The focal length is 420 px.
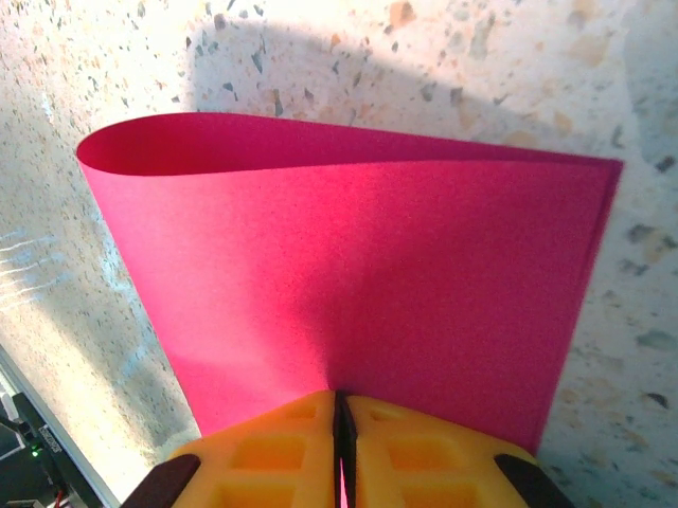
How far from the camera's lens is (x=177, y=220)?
88mm

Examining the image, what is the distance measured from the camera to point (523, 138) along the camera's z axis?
5.2cm

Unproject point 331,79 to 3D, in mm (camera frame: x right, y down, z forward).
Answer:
(-2, -29, 67)

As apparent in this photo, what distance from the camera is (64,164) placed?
157mm

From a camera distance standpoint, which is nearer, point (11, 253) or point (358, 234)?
point (358, 234)

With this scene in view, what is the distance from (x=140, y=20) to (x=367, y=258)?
0.261 feet

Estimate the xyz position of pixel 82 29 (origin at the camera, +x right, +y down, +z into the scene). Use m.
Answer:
(-0.072, -0.064, 0.114)

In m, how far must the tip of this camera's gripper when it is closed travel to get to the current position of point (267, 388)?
0.021

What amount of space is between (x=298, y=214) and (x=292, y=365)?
37 mm

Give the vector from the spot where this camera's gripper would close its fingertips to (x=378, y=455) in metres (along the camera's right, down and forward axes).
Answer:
(0.004, -0.005, -0.031)

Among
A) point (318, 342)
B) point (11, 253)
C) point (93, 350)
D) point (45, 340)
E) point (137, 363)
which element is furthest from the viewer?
point (45, 340)

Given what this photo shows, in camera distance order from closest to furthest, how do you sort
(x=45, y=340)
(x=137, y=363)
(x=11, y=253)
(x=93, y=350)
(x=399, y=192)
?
(x=399, y=192)
(x=137, y=363)
(x=93, y=350)
(x=11, y=253)
(x=45, y=340)

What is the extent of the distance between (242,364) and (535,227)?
7.6 cm

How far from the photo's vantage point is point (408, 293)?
68mm

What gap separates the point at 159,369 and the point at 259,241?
0.108 m

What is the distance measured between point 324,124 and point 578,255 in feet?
0.144

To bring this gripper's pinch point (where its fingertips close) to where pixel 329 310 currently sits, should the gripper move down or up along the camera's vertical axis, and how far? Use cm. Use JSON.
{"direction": "up", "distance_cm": 2.5}

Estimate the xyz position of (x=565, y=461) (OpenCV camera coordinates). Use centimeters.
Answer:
(3.4, 3.1, 6.2)

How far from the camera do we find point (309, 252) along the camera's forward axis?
0.075 meters

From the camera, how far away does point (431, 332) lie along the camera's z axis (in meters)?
0.069

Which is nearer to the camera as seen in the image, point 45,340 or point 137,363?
point 137,363

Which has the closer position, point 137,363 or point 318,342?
point 318,342

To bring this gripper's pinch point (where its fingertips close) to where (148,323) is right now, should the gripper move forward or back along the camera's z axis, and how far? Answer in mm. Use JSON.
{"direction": "forward", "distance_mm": 59}

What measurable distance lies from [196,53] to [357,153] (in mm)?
47

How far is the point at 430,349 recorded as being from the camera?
70 millimetres

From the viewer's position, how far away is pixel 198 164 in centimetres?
8.3

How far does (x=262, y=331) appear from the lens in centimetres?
9.2
